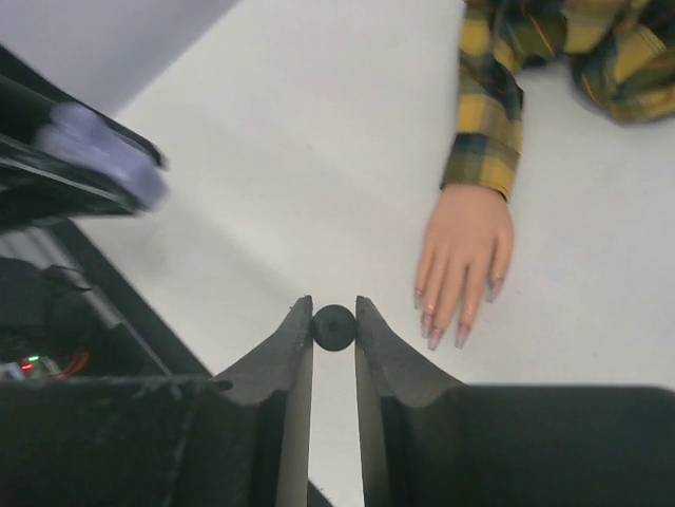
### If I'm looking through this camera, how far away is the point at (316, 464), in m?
That's 0.388 m.

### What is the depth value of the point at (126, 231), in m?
Approximately 0.529 m.

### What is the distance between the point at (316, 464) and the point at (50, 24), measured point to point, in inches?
Best guess: 25.6 in.

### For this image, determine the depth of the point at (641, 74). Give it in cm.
Maybe 42.4 cm.

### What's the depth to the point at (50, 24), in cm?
55.1 cm from the camera.

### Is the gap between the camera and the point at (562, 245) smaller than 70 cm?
Yes

